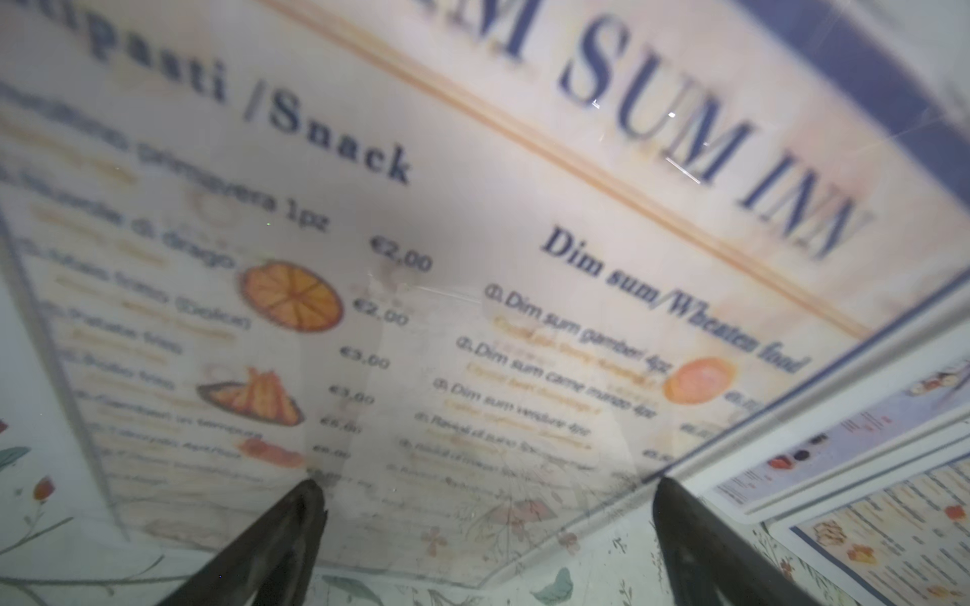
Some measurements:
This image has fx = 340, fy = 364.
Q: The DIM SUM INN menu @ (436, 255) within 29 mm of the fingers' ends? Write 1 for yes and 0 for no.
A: 0
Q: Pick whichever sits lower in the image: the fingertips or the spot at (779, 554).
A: the spot at (779, 554)
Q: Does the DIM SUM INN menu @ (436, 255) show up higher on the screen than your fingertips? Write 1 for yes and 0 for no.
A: 1
